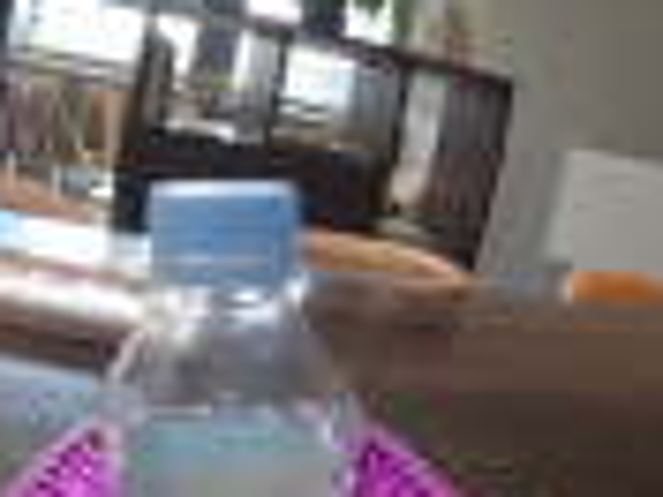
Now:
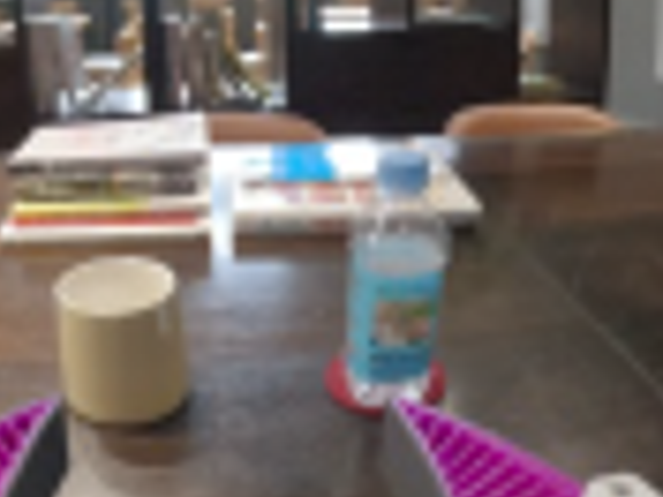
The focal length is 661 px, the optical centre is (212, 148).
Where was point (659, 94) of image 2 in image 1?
[540, 265]
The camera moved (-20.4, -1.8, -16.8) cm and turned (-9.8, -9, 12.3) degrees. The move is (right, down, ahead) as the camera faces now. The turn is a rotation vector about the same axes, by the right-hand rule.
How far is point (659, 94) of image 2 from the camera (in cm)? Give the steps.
Same point in image 1: (540, 265)
Lens distortion: too large to triangulate
Depth: about 375.6 cm
